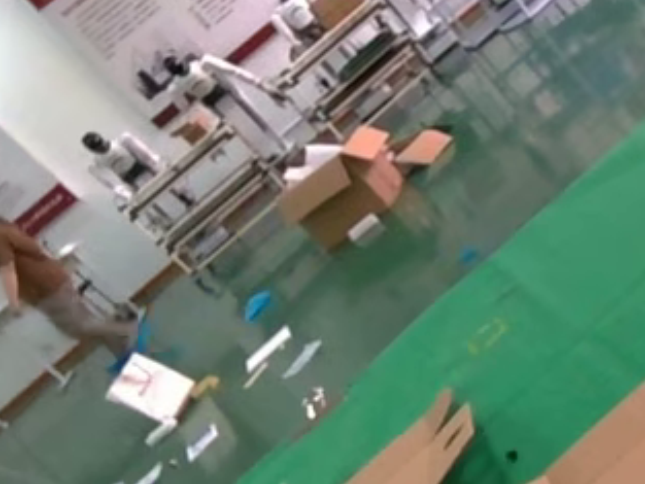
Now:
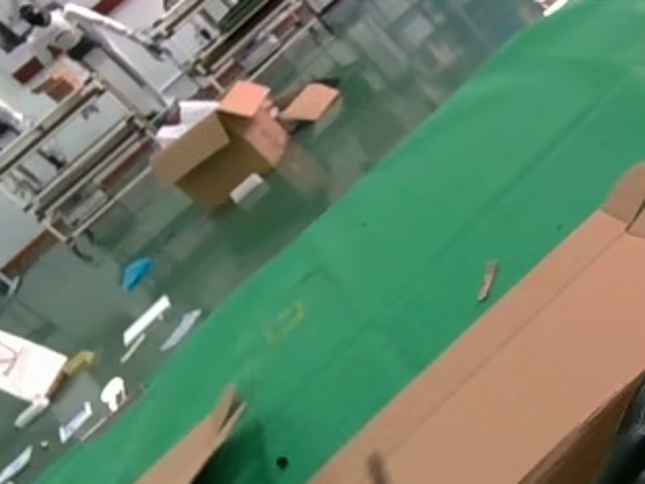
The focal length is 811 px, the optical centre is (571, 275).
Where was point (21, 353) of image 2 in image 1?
[155, 375]
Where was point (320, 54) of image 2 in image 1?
[430, 103]
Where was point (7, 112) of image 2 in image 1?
[146, 154]
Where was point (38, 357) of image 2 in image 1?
[169, 380]
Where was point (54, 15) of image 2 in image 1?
[192, 65]
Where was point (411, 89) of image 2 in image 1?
[515, 138]
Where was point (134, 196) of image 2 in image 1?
[254, 234]
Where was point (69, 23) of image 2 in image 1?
[204, 73]
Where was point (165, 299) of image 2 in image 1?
[286, 330]
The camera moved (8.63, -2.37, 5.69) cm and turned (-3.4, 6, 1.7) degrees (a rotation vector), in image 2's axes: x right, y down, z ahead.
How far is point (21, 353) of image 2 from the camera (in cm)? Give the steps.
Same point in image 1: (155, 375)
Lens distortion: too large to triangulate
Estimated depth ≈ 359.5 cm
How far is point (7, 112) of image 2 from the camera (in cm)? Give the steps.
Same point in image 1: (146, 154)
Lens distortion: too large to triangulate
Estimated depth ≈ 611.1 cm
